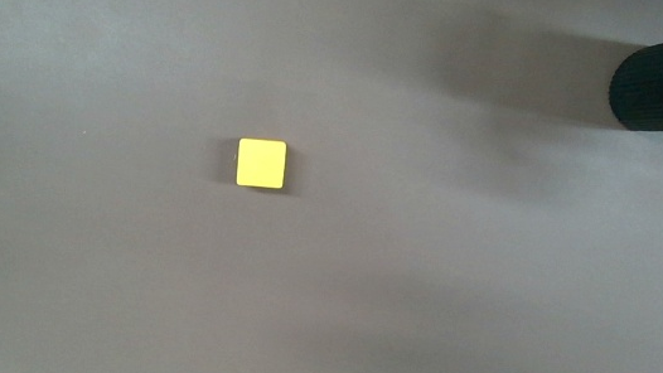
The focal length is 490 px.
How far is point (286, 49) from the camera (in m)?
0.546
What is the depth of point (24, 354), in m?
0.607
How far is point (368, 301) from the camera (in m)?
0.607
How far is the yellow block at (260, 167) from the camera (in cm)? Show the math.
Real size ≈ 5.0 cm
Opposite edges: (259, 187), (263, 140)
Size in the image = √((263 - 259)² + (187 - 140)²) = 47 px
Distance from the camera = focal length · real size / size in the image = 490 · 5.0 / 47 = 52.1 cm
